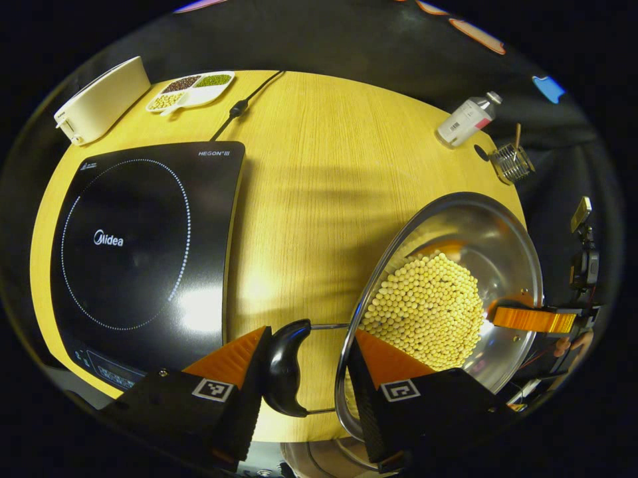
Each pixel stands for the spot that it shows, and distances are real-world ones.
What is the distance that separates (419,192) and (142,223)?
34.8 cm

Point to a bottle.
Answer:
(468, 119)

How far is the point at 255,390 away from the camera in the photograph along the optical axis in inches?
2.93

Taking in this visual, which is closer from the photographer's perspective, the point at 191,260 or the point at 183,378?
the point at 183,378

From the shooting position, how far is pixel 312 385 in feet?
0.603

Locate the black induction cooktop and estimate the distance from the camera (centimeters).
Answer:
(142, 245), 15.2 centimeters

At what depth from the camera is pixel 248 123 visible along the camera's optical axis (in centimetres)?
25.2

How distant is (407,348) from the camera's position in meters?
0.169

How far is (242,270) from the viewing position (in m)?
0.203

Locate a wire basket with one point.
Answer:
[511,162]

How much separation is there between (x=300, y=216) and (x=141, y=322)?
214 millimetres

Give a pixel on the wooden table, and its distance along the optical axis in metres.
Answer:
(308, 166), 0.248 metres

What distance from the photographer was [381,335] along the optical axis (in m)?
0.172

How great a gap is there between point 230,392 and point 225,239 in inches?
5.65

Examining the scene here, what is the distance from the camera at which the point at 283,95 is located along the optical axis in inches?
11.15

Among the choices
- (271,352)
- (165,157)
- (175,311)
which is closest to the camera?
(271,352)

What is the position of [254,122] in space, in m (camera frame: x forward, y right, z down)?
(0.254, -0.090, -0.192)

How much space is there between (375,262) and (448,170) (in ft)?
0.855

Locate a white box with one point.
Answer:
[102,99]

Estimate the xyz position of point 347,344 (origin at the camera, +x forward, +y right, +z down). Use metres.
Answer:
(0.110, 0.018, 0.071)

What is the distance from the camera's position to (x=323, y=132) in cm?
27.2

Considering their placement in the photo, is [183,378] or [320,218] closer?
[183,378]

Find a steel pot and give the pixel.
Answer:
(501, 245)
